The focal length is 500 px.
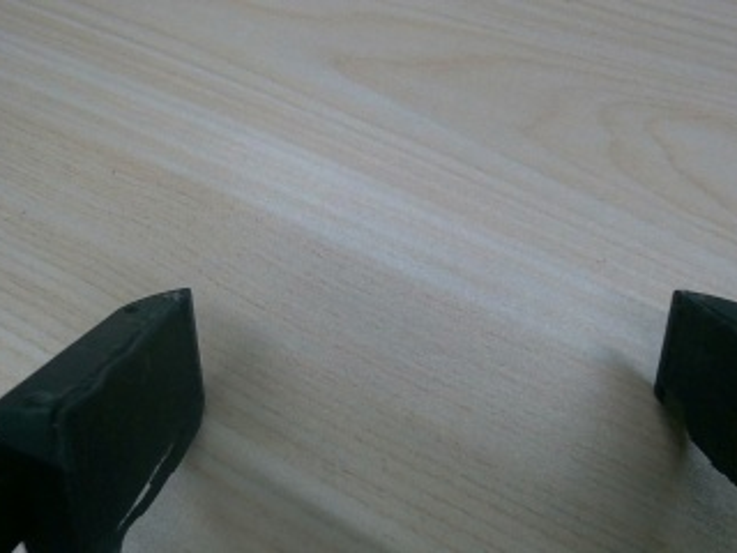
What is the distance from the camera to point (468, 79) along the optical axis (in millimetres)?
139

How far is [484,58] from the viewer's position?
5.62 inches

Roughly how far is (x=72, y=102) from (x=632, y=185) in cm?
15.0

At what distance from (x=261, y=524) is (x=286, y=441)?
0.58 inches

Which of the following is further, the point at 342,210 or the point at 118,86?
the point at 118,86

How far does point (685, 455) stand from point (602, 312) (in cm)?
3.1

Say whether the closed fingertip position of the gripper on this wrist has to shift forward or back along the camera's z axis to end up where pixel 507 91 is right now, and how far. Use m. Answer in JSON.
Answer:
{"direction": "forward", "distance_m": 0.025}

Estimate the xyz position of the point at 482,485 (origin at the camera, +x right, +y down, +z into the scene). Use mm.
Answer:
(21, 38, 91)

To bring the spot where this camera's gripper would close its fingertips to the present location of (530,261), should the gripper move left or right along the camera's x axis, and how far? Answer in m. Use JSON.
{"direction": "right", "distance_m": 0.025}

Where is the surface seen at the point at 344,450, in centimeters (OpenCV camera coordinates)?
(-0.5, 3.3, 9.5)

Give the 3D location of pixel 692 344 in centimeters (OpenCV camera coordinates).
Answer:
(5.3, 1.1, 7.9)

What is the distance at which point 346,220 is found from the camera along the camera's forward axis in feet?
0.389

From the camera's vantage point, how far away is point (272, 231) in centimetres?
11.8

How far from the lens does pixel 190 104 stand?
13.7 centimetres

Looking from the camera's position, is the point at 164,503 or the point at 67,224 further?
the point at 67,224

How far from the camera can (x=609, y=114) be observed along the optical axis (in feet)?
0.432

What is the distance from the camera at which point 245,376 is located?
0.334 feet

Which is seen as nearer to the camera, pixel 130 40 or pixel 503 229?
pixel 503 229

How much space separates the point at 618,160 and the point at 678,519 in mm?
83

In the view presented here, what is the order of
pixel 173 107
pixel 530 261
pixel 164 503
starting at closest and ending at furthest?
pixel 164 503 → pixel 530 261 → pixel 173 107

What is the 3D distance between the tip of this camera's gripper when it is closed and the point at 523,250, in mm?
28

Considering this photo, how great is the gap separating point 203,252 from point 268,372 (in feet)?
0.109

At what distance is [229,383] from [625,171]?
0.349 feet

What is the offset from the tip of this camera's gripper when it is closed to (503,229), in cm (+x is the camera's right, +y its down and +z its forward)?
(1.9, -2.0, 0.4)

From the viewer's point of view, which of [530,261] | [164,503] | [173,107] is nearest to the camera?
[164,503]

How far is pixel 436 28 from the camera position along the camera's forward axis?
0.488ft

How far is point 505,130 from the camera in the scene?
130 mm
